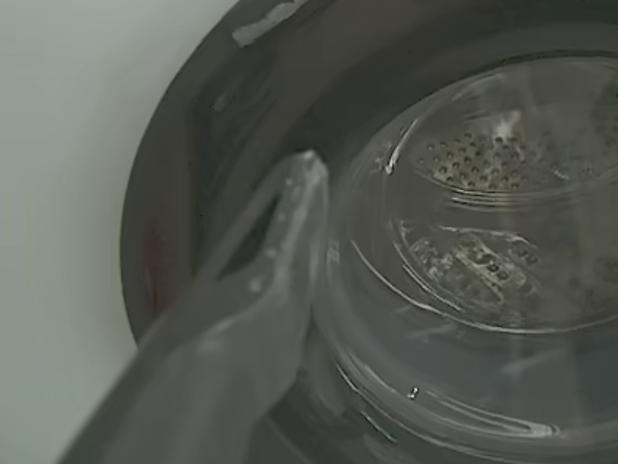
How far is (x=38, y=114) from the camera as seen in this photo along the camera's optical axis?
0.453m

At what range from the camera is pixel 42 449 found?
64.3 cm

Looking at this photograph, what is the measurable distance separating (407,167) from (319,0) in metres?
0.161

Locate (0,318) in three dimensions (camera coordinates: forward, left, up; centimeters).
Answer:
(56.2, 19.5, -5.3)

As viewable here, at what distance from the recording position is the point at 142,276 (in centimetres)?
46.3

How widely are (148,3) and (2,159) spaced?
0.141 meters

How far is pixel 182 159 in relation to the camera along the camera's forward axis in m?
0.413

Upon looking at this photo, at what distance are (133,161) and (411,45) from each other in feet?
0.510

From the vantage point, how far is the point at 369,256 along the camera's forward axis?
1.698ft

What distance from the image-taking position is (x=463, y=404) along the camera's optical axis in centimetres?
55.2

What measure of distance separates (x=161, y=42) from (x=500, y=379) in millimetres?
332

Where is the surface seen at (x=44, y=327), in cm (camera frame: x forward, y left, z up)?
(56.1, 16.8, -6.0)

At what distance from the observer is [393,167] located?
47.8cm

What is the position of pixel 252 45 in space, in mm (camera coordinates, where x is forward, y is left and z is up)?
(365, 26, 88)

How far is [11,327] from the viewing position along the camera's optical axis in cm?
56.6

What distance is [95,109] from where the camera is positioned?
44.2 centimetres
